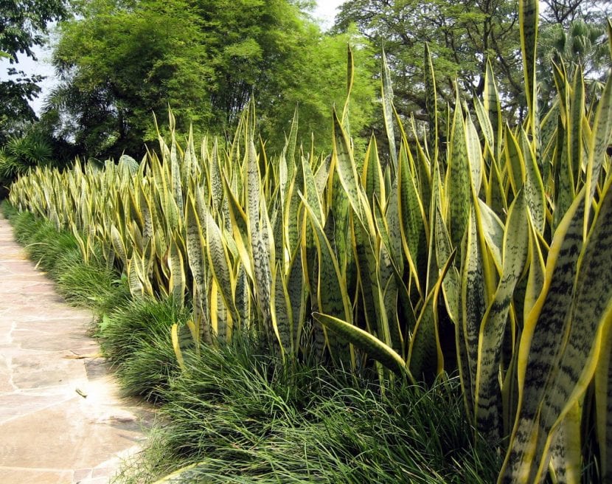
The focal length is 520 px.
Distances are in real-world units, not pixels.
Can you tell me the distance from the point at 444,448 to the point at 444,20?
20739 millimetres

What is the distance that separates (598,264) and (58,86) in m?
21.1

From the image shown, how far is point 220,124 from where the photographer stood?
18234mm

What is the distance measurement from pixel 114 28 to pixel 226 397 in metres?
18.2

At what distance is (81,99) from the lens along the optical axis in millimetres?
18344

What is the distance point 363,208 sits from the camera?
1375mm

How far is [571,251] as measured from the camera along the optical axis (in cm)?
67

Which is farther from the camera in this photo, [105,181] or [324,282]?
[105,181]

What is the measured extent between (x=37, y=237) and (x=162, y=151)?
3.64 m

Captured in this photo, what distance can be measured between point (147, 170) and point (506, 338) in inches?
135

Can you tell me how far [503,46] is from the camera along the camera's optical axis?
793 inches

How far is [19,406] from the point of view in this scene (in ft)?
6.56

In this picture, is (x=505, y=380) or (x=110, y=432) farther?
(x=110, y=432)

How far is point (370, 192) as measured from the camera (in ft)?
5.74

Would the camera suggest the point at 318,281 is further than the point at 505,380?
Yes

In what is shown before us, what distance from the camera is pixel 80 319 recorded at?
3.30 meters

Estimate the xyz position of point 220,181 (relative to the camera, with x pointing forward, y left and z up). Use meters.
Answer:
(2.46, 0.40, 0.29)

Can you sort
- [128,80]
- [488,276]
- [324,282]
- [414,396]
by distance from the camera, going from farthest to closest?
[128,80] > [324,282] > [414,396] > [488,276]

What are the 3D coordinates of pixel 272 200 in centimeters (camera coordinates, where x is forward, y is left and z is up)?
(215, 14, 17)

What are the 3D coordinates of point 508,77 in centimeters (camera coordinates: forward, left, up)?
(1939, -751, 609)

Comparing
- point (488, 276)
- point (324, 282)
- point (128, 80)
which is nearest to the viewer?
point (488, 276)

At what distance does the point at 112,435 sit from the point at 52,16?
23.4 meters

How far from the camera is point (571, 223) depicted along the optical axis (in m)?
0.66
